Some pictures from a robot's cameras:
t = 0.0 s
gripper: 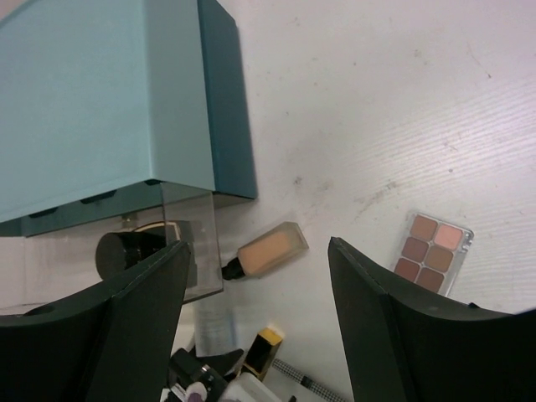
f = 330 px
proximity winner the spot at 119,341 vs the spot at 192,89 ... spot at 119,341
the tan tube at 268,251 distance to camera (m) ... 0.338
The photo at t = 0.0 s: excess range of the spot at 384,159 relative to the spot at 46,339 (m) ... 0.270
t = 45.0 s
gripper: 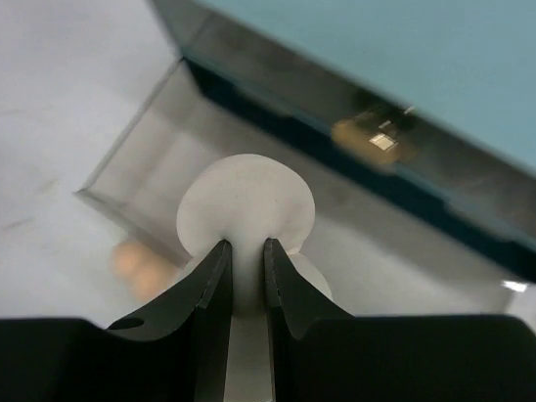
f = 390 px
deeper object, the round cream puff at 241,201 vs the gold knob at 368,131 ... gold knob
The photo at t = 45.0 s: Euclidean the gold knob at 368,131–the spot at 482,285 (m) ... 0.187
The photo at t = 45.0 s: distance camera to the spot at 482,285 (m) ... 0.314
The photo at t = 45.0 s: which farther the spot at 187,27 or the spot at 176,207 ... spot at 176,207
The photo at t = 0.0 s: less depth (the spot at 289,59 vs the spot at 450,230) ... spot at 450,230
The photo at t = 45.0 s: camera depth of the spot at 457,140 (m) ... 0.198
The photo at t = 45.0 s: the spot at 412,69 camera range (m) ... 0.187
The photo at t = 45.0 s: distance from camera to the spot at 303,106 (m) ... 0.254
